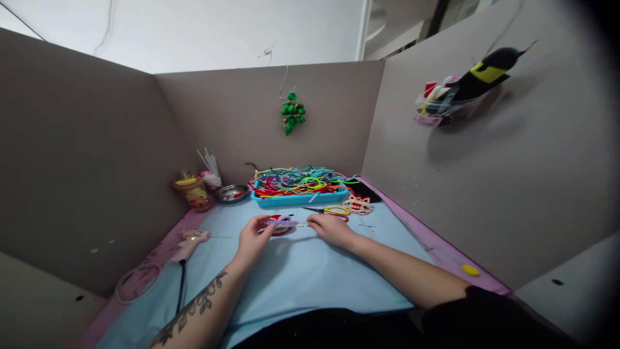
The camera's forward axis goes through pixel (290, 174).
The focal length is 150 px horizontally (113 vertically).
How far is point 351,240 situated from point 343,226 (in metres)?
0.04

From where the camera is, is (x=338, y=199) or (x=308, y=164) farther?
(x=308, y=164)

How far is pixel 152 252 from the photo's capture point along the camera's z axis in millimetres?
409

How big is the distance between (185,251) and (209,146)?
1.654ft

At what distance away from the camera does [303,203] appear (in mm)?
594

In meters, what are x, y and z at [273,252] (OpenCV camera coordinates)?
(-0.043, 0.264, 0.390)

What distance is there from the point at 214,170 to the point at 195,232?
1.126ft

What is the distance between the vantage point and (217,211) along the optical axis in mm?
587

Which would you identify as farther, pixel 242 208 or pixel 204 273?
pixel 242 208

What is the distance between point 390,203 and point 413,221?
0.11 meters

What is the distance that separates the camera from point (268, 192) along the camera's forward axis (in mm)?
595

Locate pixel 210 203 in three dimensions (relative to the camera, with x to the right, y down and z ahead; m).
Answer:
(-0.315, 0.153, 0.602)

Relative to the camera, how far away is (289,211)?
1.809 ft

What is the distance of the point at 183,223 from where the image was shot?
0.53m

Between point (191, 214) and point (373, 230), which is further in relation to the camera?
point (191, 214)

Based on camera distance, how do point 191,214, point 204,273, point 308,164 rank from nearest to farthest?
point 204,273 < point 191,214 < point 308,164

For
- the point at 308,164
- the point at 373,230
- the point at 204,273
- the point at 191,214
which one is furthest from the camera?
the point at 308,164

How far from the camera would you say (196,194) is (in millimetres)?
534

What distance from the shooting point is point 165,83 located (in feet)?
1.65

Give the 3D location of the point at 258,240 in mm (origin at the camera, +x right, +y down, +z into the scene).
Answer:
(-67, 186, 325)

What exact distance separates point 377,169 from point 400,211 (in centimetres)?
23.4

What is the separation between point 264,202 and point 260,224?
20.2 centimetres

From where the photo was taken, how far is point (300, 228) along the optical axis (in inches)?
18.52
